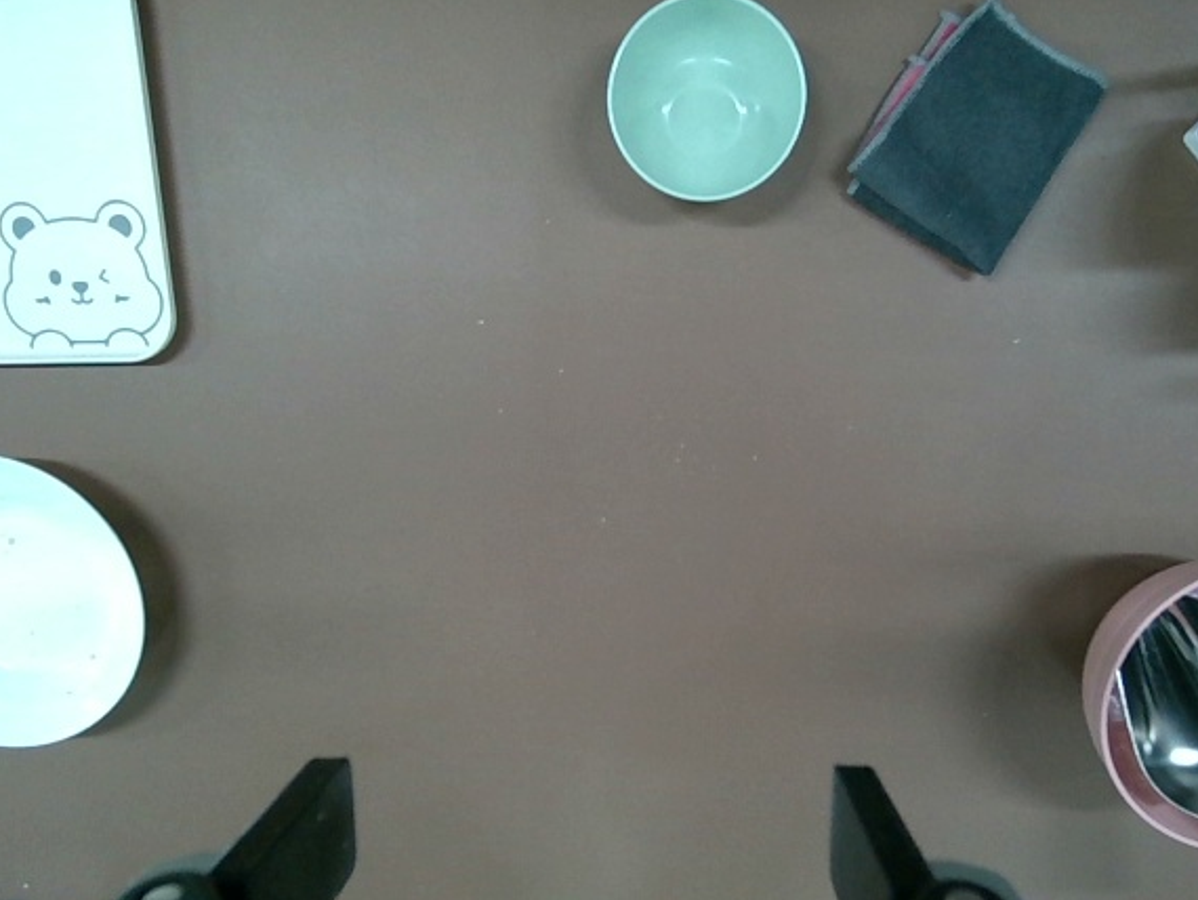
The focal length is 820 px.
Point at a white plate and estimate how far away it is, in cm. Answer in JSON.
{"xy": [38, 602], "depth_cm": 61.7}
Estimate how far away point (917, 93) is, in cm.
51.9
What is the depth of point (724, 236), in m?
0.555
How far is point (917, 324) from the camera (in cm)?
56.1
